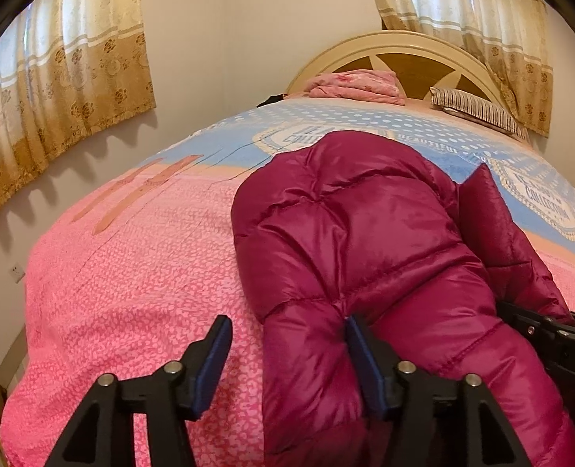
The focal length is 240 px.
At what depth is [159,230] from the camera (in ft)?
0.862

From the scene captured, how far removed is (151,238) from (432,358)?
0.933 feet

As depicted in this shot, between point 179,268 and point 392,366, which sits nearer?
point 392,366

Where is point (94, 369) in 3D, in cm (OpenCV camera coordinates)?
(-16.0, 10.7, 12.9)

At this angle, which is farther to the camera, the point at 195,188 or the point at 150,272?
the point at 195,188

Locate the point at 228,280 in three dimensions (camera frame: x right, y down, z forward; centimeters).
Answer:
(-4.9, 3.9, 19.5)

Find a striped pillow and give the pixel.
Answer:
[478,111]

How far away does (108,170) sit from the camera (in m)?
1.043

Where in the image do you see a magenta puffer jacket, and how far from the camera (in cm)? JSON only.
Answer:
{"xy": [364, 245], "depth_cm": 11.5}

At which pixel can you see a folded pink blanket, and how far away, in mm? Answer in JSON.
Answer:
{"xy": [356, 85], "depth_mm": 1108}

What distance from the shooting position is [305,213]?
0.134m

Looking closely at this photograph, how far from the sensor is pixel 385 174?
0.143m

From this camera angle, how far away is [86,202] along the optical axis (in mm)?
374

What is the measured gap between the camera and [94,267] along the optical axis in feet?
0.722

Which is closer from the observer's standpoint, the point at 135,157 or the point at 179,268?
the point at 179,268

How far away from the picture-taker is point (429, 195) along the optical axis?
0.134 metres

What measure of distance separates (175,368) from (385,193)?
0.132 meters

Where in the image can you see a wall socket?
(17, 272)

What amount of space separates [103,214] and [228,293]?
0.302 m

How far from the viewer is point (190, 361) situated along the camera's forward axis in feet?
0.237

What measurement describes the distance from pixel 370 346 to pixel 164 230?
0.843 feet
